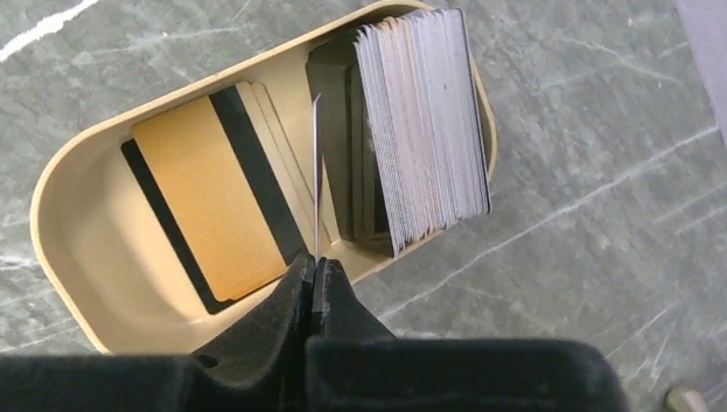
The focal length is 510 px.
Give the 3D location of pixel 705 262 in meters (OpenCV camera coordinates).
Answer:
(0.256, 0.042, 0.389)

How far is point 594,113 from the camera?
32.2cm

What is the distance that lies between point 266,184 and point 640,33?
0.862ft

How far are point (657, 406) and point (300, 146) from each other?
0.340 m

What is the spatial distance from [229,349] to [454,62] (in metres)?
0.160

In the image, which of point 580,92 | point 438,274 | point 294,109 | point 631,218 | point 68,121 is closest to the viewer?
point 68,121

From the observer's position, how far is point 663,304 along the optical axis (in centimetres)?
37.4

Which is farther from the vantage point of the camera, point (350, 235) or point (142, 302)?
point (350, 235)

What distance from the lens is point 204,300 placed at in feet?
0.743

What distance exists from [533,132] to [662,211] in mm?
131

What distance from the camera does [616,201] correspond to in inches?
13.40

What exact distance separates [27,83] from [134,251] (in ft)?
0.259

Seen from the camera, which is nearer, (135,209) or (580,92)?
(135,209)

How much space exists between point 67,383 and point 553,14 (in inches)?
12.65

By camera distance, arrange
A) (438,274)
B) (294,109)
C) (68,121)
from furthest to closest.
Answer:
(438,274) → (294,109) → (68,121)

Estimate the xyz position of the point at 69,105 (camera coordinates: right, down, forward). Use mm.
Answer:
(-119, -41, 199)

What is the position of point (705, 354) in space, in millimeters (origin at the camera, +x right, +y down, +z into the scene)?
(266, 115, 404)

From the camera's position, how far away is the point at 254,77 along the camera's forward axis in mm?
224

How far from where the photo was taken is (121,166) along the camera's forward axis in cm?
20.7

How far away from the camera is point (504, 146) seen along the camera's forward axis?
0.296 metres

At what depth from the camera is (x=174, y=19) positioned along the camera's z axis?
212 millimetres

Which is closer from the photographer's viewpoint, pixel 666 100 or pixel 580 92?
pixel 580 92

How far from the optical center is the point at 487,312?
305 mm
